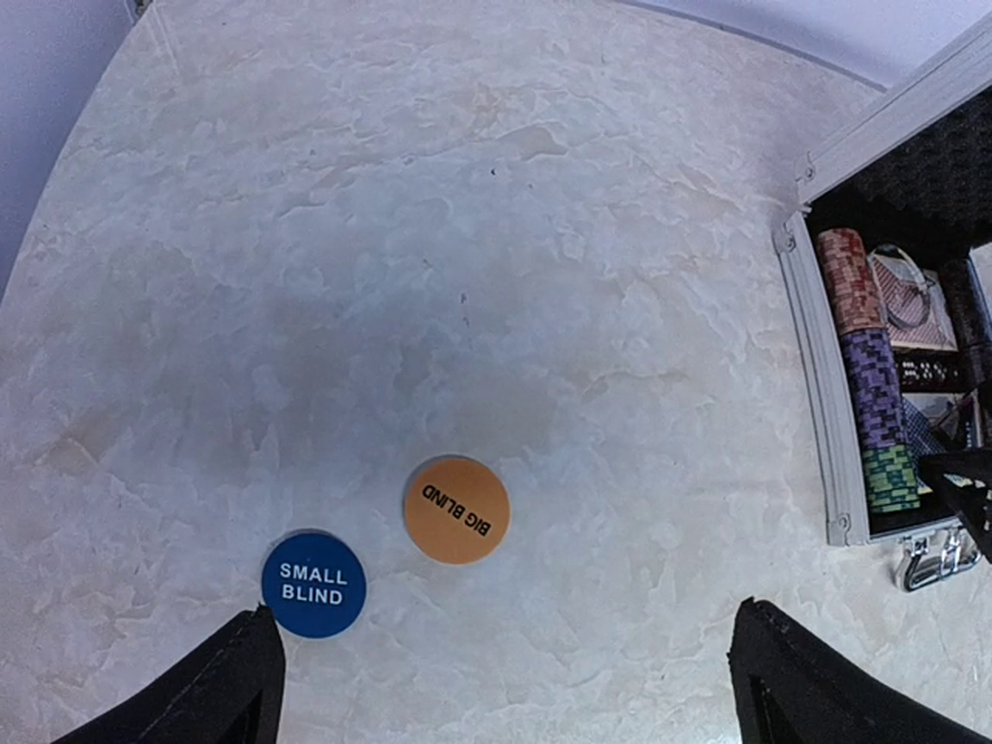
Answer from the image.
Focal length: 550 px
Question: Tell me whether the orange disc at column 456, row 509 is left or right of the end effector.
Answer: Left.

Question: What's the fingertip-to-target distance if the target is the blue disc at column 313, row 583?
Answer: 16.2 cm.

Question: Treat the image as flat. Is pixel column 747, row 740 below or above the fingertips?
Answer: Below.

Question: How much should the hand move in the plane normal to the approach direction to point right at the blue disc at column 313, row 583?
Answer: 8.4 cm left, 9.7 cm down.

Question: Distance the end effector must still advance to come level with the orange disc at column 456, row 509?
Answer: 13.2 cm.

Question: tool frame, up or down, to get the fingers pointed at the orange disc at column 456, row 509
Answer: Down.

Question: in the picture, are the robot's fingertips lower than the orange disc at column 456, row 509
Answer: Yes.

